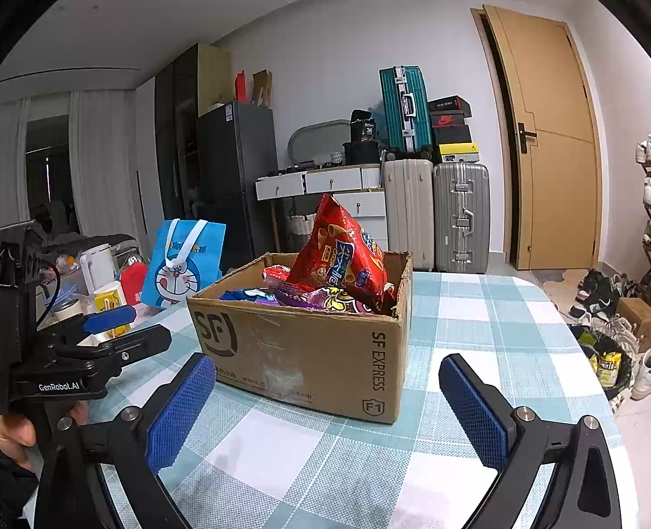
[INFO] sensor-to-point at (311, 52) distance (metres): 2.09
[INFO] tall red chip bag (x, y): (341, 252)
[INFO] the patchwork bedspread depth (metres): not in the image
